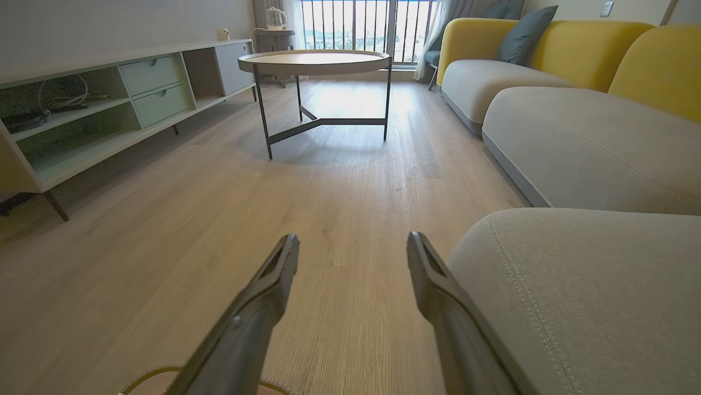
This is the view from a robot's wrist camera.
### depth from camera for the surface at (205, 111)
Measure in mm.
2284 mm

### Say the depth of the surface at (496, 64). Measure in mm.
1932 mm

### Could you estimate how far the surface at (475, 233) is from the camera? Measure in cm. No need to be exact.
45 cm

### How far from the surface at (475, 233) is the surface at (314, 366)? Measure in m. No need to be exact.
0.43 m

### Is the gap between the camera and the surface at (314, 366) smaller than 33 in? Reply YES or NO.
YES

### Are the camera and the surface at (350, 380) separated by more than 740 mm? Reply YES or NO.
NO

